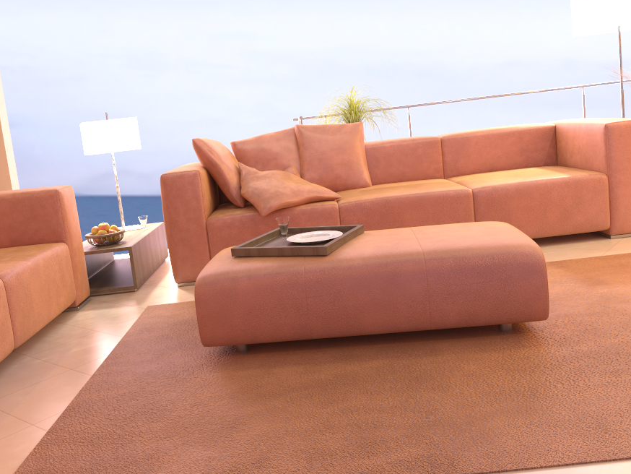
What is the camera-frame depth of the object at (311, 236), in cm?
271.6
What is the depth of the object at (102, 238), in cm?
384.5
